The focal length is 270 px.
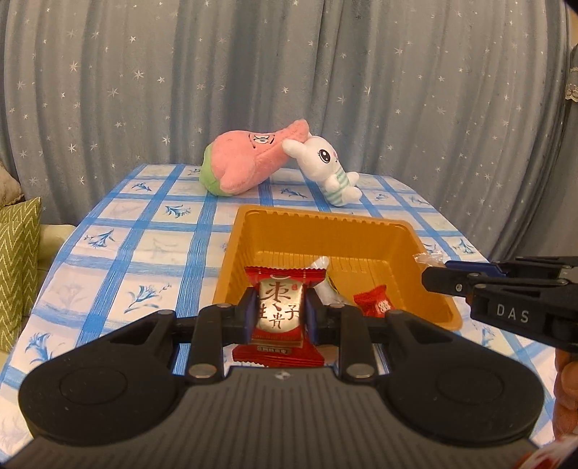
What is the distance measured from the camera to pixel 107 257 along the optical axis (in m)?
0.351

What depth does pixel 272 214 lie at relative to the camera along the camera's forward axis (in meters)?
0.391

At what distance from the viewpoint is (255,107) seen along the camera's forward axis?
0.749 meters

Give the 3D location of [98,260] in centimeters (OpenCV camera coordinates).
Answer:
(-28.0, 4.9, 34.1)

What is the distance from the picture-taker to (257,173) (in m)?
0.531

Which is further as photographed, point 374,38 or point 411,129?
point 411,129

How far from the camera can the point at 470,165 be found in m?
0.912

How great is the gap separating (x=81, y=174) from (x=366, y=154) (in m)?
0.934

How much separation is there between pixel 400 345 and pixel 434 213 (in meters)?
0.646

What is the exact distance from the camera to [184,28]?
21.30 inches

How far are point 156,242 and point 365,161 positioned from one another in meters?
0.689

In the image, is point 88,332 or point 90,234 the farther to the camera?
point 90,234

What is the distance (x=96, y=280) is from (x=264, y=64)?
67.2 centimetres

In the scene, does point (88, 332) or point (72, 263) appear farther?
point (72, 263)

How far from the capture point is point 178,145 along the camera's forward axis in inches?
28.43

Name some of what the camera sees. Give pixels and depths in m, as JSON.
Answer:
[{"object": "red snack packet", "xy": [280, 318], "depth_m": 0.135}, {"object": "pink plush", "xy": [252, 162], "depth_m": 0.507}, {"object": "white bunny plush", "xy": [327, 169], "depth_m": 0.515}, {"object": "orange tray", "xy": [325, 224], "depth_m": 0.397}, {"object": "blue-checked cloth", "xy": [151, 245], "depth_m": 0.392}, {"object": "small red candy", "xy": [375, 303], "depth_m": 0.306}]

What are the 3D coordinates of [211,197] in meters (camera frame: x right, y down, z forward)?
(-0.148, -0.066, 0.555)

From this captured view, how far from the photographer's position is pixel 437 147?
79.8 cm
